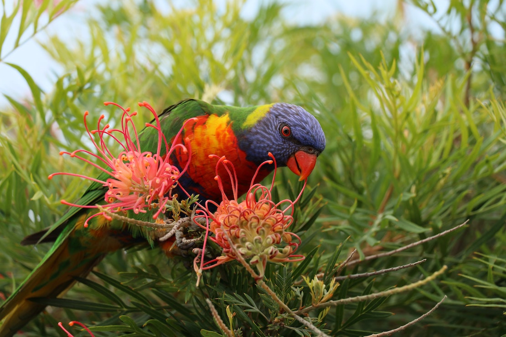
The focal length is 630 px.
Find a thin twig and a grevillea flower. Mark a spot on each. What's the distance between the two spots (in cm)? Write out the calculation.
Thin twig: at (375, 294), depth ≈ 38.1 cm
Grevillea flower: at (131, 166), depth ≈ 44.4 cm
Offset across the image ≈ 17.6 cm
Depth offset = 44.4 - 38.1 = 6.3 cm
Straight-line distance = sqrt(offset across the image^2 + depth offset^2) = sqrt(17.6^2 + 6.3^2) = 18.7 cm
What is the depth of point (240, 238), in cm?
42.0
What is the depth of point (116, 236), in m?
0.66
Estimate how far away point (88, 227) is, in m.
0.66
